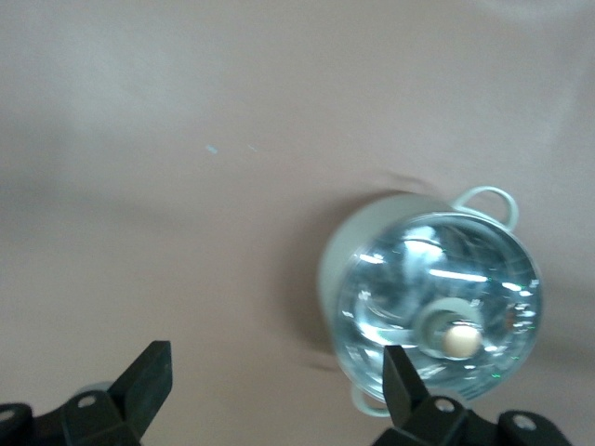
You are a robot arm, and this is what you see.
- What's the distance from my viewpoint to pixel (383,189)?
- 50.8 cm.
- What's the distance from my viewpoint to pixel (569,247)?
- 53.4 cm.
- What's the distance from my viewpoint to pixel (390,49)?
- 46.9 cm.
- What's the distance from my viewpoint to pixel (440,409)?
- 10.3 cm.
